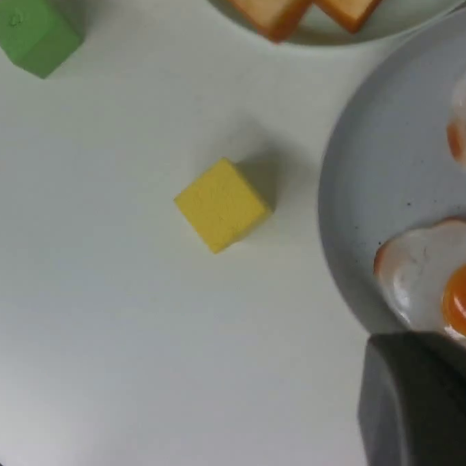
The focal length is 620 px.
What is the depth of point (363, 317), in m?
0.309
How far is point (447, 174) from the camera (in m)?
0.315
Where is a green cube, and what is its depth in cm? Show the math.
Position in the image: (34, 33)
Endpoints: (7, 54), (55, 7)
Size in the image = √((55 - 7)² + (54 - 7)²) = 67 px
Actual size ≈ 3.8 cm
Depth = focal length × actual size / size in the image = 620 × 3.8 / 67 = 35.2 cm
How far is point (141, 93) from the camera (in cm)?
36.5
